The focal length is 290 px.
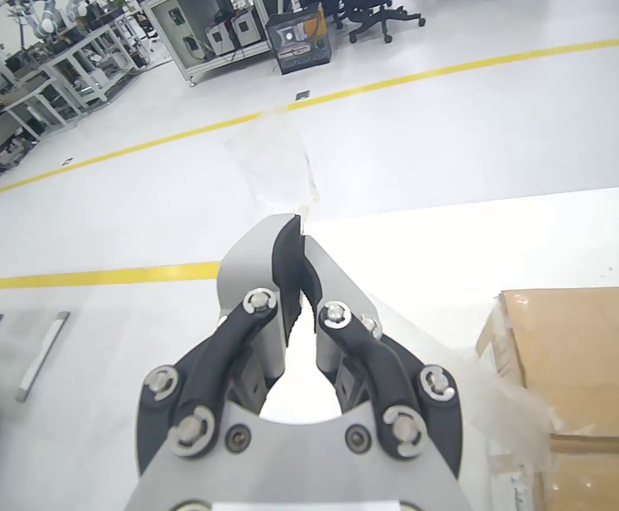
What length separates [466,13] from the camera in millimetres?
2159

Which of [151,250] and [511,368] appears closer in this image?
[511,368]

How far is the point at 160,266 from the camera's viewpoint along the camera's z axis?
153.0 centimetres

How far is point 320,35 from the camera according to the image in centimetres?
221.4

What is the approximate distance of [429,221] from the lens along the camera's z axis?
513 mm

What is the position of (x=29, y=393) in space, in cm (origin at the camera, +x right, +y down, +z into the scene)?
(-136.5, 67.9, 128.8)

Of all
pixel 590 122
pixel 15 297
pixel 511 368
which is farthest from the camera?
pixel 15 297

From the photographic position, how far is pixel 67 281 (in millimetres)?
1689

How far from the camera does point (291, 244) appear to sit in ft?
0.404

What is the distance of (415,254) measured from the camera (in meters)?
0.486

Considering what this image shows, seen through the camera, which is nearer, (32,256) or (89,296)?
(89,296)

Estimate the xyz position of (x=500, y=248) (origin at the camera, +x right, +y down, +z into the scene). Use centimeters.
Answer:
(30.3, -1.0, 44.9)

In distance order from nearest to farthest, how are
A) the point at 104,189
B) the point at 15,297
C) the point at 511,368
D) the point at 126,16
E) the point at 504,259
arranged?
the point at 511,368, the point at 504,259, the point at 15,297, the point at 104,189, the point at 126,16

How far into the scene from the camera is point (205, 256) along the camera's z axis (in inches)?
58.06

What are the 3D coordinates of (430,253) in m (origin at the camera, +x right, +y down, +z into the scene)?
(0.203, -0.003, 0.480)

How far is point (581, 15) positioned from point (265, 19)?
8.174ft

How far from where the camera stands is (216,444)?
2.46 inches

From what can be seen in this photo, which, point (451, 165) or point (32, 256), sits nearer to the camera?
point (451, 165)

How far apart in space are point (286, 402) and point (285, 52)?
2735 mm

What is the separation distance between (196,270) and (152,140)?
5.647 ft

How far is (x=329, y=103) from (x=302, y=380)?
6.527 feet

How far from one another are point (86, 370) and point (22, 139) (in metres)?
4.228

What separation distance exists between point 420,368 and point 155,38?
21.474 ft
